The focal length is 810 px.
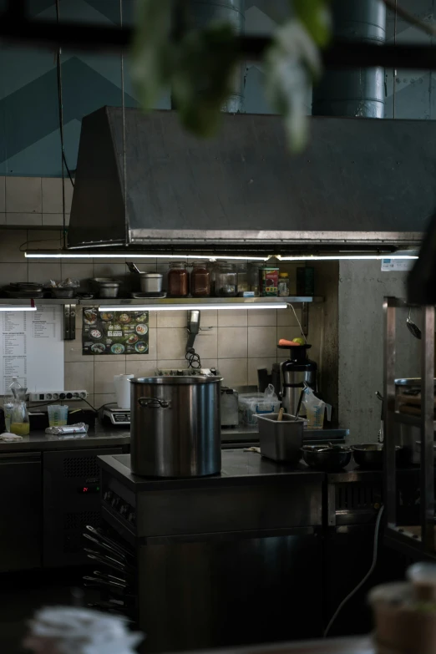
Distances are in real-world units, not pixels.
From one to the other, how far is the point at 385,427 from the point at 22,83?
3.94 meters

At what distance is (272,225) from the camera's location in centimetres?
363

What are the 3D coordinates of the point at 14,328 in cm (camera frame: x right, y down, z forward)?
(-148, 1, 593)

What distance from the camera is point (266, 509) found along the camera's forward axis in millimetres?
3594

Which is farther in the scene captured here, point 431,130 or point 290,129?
point 431,130

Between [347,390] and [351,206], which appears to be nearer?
[351,206]

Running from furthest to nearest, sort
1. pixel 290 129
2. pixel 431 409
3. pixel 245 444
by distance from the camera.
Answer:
pixel 245 444
pixel 431 409
pixel 290 129

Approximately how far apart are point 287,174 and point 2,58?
9.66 ft

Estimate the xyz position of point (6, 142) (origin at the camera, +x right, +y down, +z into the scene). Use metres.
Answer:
(-1.50, -1.30, 5.76)

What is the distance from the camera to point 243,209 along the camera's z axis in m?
3.64

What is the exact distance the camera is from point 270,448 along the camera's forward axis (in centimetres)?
393

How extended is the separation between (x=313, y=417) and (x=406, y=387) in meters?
2.60

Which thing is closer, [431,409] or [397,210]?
[431,409]

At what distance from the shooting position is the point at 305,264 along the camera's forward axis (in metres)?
6.50

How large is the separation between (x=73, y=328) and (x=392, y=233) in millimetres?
2916

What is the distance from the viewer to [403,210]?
3.89 metres

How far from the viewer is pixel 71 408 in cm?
601

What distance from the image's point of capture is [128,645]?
112 cm

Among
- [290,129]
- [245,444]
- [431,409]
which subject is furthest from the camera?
[245,444]

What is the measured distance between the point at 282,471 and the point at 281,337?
9.33 ft

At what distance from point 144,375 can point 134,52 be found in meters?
5.54

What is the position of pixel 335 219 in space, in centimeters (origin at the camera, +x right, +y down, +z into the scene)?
(54, -50, 375)

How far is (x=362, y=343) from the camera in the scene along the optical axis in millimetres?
5938
